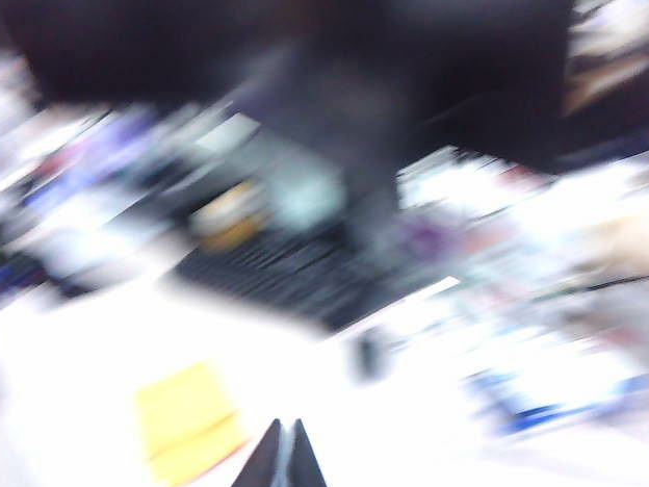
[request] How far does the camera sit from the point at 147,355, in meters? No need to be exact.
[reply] 0.74
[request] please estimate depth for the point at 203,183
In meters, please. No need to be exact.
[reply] 1.06
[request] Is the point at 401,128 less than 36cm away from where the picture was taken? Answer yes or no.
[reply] No
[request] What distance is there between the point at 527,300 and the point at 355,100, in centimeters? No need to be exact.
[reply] 40
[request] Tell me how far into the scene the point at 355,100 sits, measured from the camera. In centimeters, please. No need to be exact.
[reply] 59
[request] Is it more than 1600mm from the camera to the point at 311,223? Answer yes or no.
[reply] No
